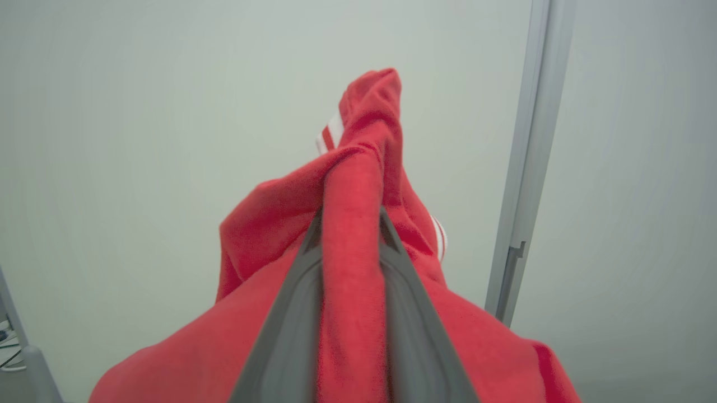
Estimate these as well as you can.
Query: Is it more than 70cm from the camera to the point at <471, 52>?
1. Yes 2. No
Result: 2. No
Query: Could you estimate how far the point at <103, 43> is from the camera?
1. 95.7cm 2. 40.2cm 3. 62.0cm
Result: 2. 40.2cm
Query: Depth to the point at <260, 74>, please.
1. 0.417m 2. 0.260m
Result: 1. 0.417m
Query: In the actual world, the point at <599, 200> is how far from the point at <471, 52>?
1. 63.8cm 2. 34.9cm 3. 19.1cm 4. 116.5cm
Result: 2. 34.9cm
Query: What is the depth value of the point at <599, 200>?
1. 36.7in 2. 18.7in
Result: 2. 18.7in
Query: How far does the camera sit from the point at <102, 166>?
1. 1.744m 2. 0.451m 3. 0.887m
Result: 2. 0.451m
